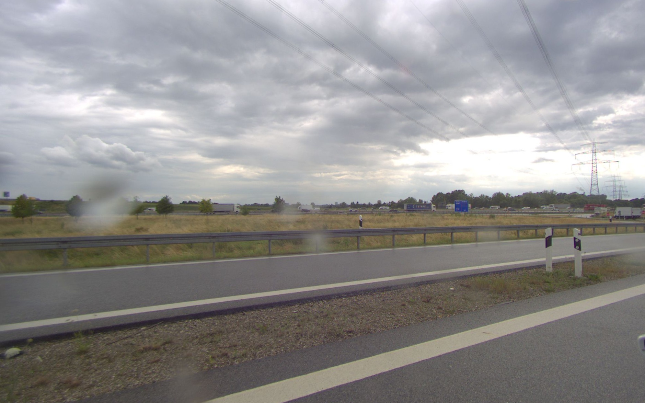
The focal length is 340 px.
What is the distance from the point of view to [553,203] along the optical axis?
26.1 feet

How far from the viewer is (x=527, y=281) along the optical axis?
6.82 m

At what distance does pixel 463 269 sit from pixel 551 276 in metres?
1.88

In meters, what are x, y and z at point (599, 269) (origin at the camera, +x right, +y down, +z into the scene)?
(6.27, 1.48, 7.55)

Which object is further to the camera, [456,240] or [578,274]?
[456,240]

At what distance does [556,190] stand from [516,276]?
2403mm

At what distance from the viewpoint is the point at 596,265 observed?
327 inches

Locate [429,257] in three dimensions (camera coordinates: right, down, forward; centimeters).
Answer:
(318, 160, 991)

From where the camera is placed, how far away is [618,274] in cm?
721

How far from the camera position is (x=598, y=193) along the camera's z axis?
7.42 m

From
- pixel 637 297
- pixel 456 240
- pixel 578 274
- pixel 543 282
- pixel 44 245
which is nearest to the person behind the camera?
pixel 637 297

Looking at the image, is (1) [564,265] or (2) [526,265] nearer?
(1) [564,265]

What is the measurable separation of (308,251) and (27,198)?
253ft

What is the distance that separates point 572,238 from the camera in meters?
7.72

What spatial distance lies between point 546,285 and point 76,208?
285ft

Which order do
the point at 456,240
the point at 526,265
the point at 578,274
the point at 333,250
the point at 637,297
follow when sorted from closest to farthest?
the point at 637,297
the point at 578,274
the point at 526,265
the point at 333,250
the point at 456,240

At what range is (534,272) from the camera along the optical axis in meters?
7.63

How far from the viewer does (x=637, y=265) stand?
28.5 feet

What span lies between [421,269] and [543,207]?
3.33 meters

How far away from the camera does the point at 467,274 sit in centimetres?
716

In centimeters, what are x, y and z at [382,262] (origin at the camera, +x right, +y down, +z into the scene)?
(164, 157, 909)

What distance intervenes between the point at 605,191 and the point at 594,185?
23cm

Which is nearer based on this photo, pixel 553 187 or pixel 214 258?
pixel 553 187
